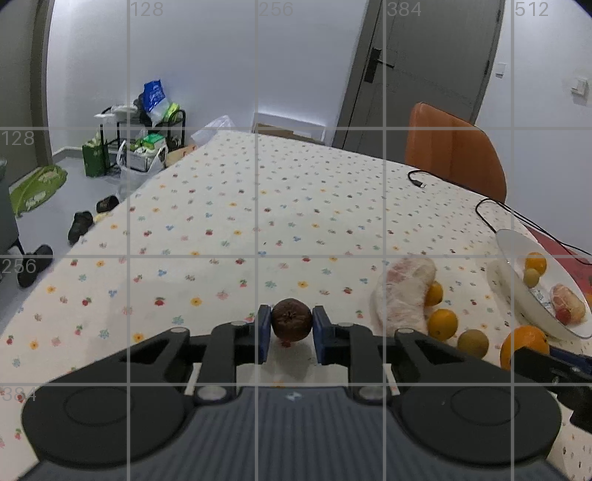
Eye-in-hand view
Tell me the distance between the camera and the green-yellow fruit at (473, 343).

16.6 cm

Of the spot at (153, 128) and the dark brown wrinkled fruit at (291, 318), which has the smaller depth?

the dark brown wrinkled fruit at (291, 318)

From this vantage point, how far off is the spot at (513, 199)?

103.6 cm

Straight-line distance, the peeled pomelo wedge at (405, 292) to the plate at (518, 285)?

15.4 cm

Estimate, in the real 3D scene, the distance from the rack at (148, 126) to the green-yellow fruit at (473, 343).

187.8 cm

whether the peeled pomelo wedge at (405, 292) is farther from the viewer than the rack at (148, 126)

no

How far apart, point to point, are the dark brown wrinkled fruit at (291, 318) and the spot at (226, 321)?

5.6 cm

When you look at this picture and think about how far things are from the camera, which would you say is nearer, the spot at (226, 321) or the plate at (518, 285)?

the spot at (226, 321)

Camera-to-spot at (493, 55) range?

107.6 cm

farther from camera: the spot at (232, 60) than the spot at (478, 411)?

yes

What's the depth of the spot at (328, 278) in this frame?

22.0 cm

